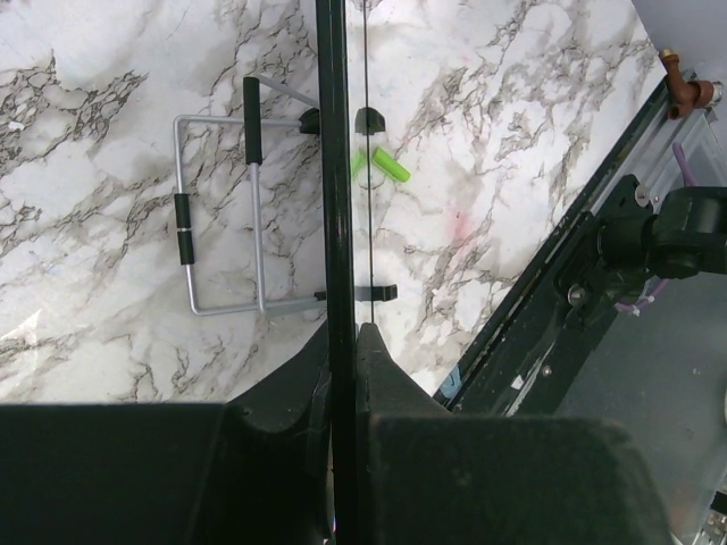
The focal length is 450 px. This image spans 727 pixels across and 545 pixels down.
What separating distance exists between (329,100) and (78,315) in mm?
304

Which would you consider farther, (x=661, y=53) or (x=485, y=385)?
(x=661, y=53)

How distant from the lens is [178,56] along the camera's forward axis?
0.34 meters

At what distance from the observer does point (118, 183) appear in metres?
0.32

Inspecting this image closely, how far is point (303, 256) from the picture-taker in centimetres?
38.6

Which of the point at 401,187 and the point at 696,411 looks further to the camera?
the point at 696,411

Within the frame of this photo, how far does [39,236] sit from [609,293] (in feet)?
1.93

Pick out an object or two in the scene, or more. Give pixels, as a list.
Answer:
- wire stand (257,227)

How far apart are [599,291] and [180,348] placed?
479mm

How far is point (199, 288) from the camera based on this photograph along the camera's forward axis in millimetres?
349

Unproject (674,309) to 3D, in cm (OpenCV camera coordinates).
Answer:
(44.0, 4.5, 63.0)

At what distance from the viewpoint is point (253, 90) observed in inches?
12.72

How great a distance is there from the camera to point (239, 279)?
36.2 cm

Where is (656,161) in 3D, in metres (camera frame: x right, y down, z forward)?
(0.403, -0.161, 0.612)

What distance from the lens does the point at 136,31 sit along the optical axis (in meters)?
0.33

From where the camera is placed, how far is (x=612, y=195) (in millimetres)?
562

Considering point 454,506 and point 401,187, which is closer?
point 454,506
